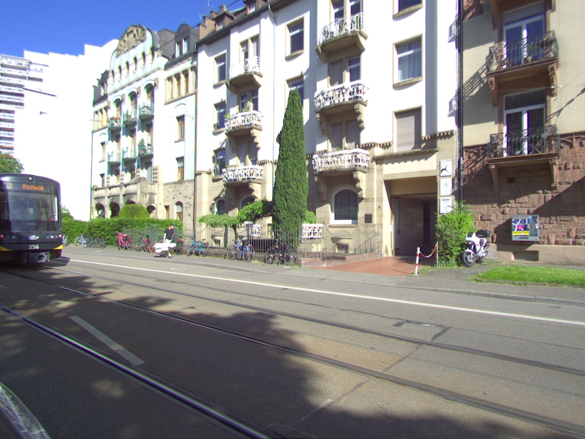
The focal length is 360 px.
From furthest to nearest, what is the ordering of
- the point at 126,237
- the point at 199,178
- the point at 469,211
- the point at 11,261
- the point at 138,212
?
1. the point at 199,178
2. the point at 138,212
3. the point at 126,237
4. the point at 469,211
5. the point at 11,261

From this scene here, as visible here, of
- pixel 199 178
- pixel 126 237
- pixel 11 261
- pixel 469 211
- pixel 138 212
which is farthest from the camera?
pixel 199 178

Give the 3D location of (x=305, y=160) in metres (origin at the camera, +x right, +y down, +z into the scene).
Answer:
(0.57, -2.56, 16.31)

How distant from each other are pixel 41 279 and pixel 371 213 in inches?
559

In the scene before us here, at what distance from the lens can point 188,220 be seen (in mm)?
29804

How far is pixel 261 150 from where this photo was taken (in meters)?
24.2

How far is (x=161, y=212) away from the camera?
32135 mm

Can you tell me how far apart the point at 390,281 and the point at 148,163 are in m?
28.3

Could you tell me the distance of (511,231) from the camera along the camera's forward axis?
15.1 metres

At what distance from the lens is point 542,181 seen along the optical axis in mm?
14479

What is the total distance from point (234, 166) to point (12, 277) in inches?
633

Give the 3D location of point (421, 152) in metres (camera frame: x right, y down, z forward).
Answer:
(6.20, -3.10, 17.37)

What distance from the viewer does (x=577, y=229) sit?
1373 centimetres

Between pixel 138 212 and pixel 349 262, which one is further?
pixel 138 212

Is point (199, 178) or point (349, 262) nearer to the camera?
point (349, 262)

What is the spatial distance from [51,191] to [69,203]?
0.72 metres

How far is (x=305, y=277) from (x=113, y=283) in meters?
5.74

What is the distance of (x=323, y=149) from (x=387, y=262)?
820 centimetres

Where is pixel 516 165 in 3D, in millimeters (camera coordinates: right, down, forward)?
(9337, -2179, 15053)

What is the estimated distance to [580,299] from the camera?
7983mm

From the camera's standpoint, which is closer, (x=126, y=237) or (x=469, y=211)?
(x=469, y=211)

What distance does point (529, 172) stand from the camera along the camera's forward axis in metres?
14.8

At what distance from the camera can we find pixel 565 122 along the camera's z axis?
1408cm
